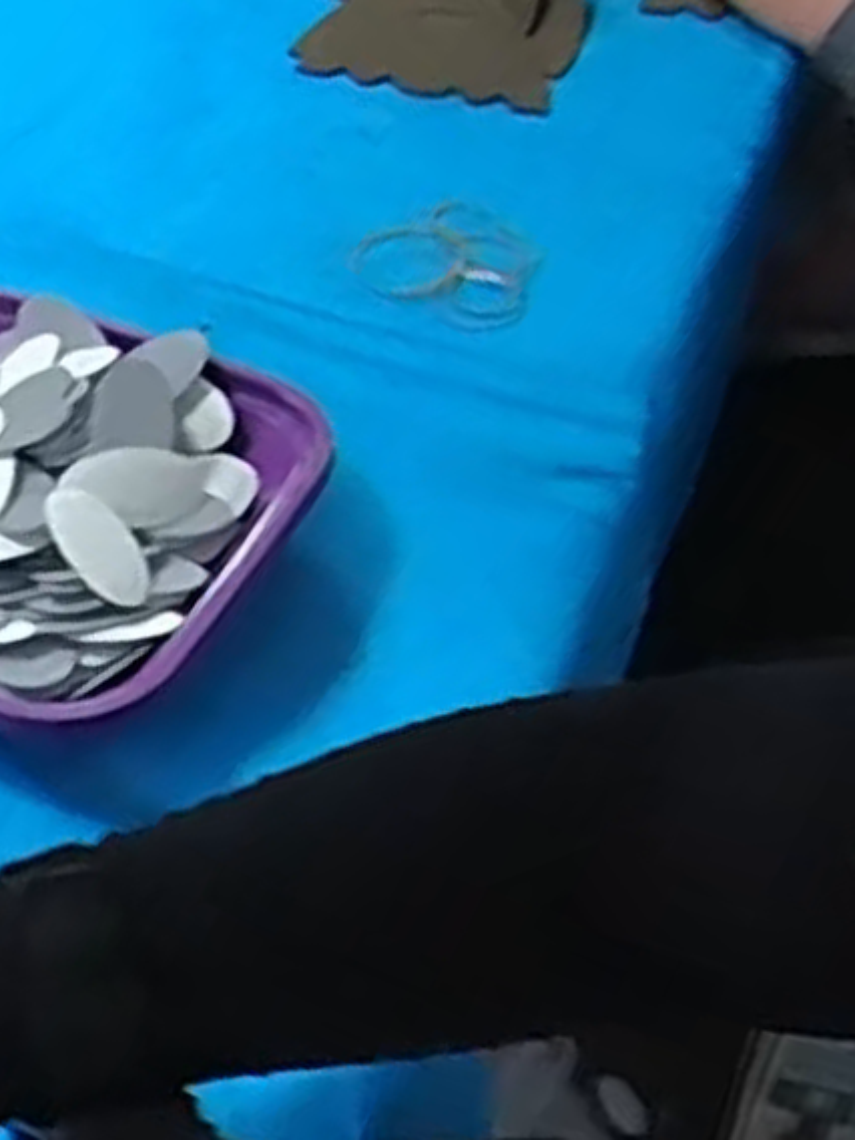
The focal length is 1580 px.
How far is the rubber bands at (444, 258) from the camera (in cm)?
72.5
